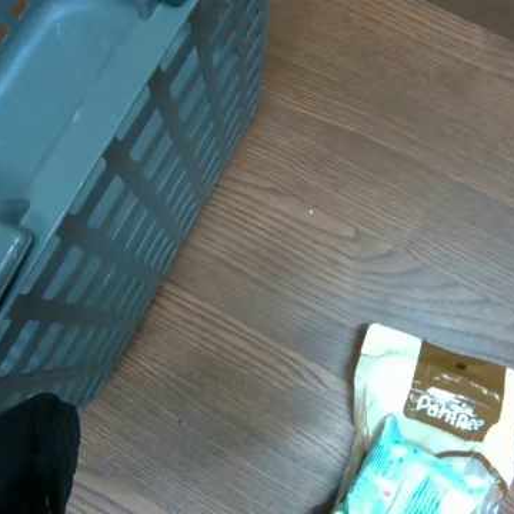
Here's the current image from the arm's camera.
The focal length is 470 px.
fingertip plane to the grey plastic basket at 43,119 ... 369 mm.
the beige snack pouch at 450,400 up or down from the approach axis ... Down.
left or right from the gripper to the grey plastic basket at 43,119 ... Left.
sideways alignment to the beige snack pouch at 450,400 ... 120 mm to the right.
